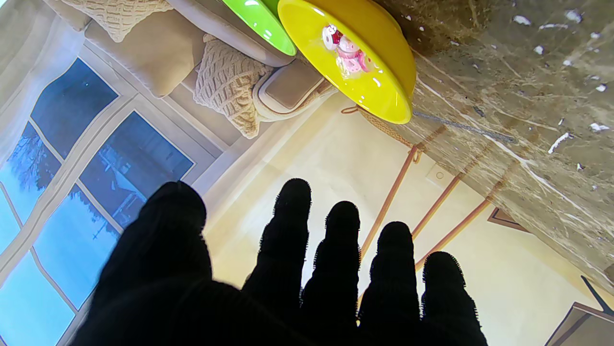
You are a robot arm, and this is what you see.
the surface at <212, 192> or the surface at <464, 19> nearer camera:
the surface at <464, 19>
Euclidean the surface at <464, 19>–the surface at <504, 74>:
5 centimetres
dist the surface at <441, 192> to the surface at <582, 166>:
37 centimetres
